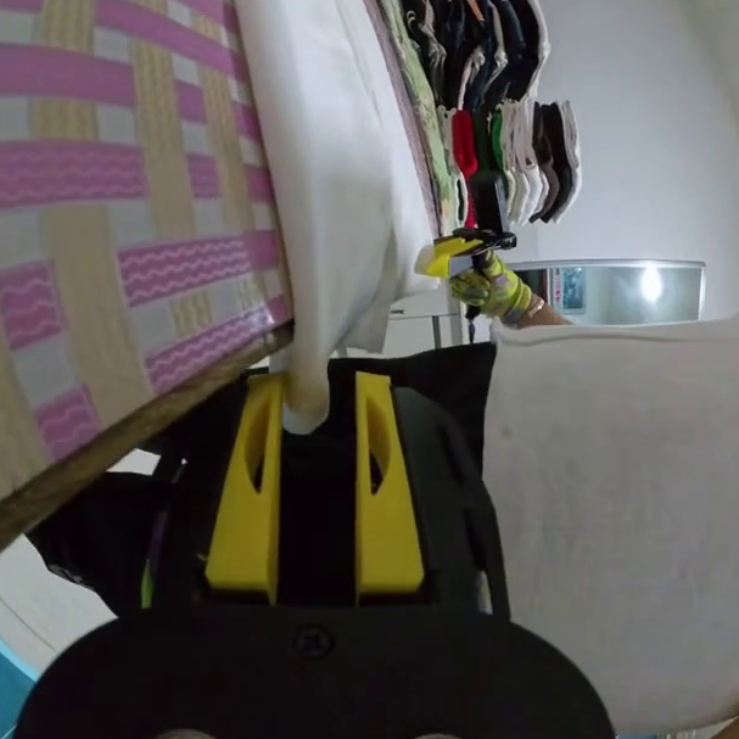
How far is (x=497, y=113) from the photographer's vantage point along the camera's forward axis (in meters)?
0.870

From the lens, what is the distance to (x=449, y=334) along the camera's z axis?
7.053ft

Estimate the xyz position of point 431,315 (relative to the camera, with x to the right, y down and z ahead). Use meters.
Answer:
(0.394, -0.335, 2.138)

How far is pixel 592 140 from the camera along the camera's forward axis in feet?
5.859

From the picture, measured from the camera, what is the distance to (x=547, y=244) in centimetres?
219.2

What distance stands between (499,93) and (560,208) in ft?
1.766

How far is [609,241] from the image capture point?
2044mm

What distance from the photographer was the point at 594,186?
1.918 meters

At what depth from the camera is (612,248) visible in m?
2.053

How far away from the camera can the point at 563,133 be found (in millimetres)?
790

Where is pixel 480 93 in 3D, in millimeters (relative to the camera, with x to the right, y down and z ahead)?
(454, -1047, 1034)

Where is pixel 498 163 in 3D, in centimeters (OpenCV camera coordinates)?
(39.3, -59.9, 87.6)

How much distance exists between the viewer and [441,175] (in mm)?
858
